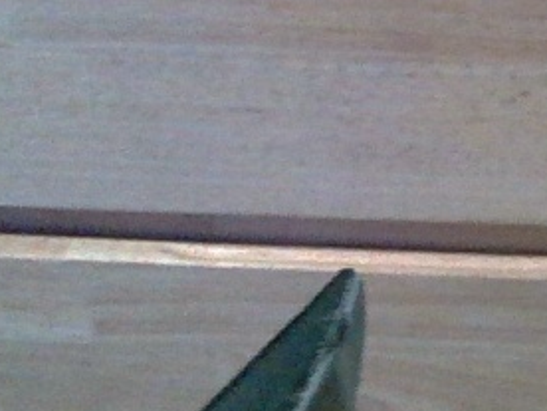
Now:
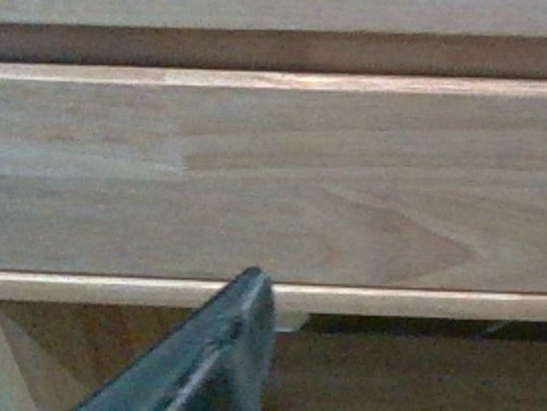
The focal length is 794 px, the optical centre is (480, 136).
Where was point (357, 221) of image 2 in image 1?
hidden
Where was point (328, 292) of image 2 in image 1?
out of view
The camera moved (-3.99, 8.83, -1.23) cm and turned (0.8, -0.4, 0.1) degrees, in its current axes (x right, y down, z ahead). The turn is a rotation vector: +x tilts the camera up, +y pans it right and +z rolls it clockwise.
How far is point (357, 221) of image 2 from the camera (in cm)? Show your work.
Same point in image 1: hidden, so can't triangulate
Estimated depth ≈ 42.5 cm
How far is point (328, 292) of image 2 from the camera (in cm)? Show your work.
Same point in image 1: out of view, so can't triangulate
Estimated depth ≈ 45.2 cm
